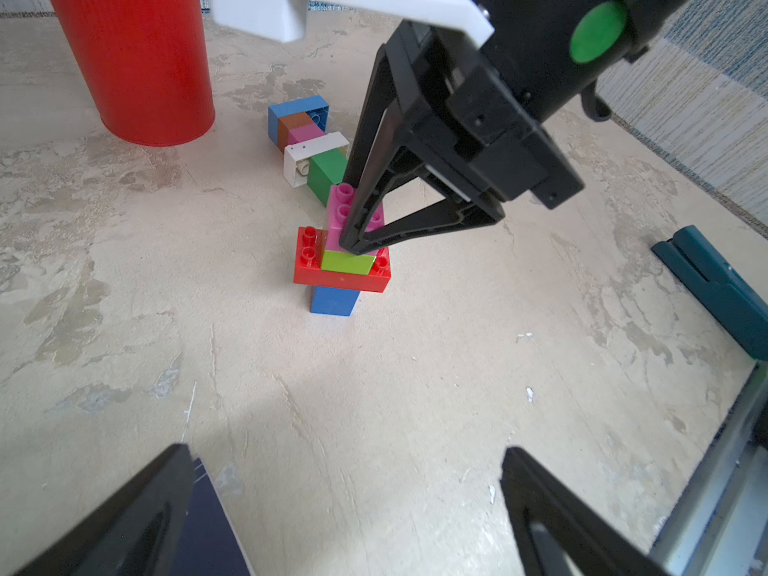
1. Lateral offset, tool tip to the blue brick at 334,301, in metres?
0.014 metres left
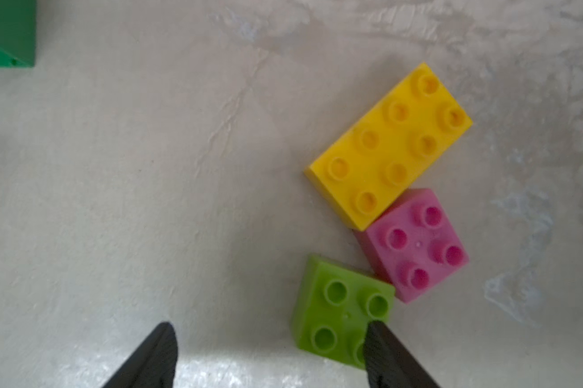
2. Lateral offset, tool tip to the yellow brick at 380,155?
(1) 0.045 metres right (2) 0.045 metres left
(1) 0.045 metres right
